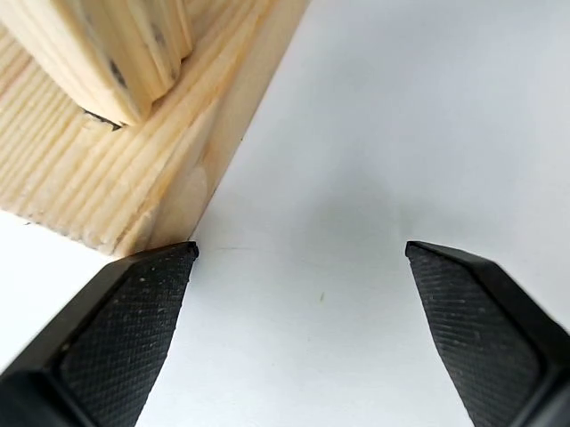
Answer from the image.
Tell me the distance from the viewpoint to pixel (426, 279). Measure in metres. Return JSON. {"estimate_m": 0.086}
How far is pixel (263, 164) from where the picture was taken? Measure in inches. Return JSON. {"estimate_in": 4.6}
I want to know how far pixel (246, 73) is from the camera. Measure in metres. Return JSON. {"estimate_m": 0.108}
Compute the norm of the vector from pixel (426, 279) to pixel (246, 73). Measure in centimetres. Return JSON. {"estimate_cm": 10.2}
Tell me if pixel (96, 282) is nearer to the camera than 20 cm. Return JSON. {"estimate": true}
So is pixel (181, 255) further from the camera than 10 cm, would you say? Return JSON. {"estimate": false}
